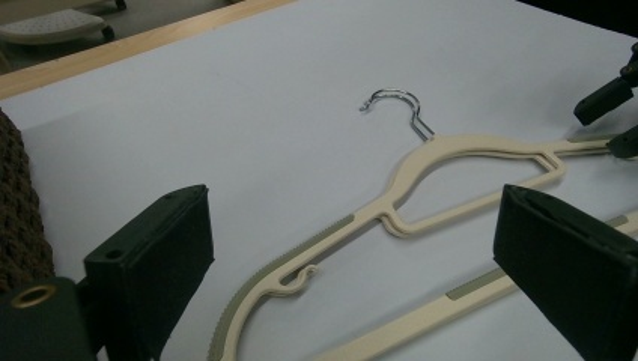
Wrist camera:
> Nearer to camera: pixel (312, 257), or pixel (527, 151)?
Pixel (312, 257).
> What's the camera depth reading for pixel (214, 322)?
190 mm.
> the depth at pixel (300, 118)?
308 mm.
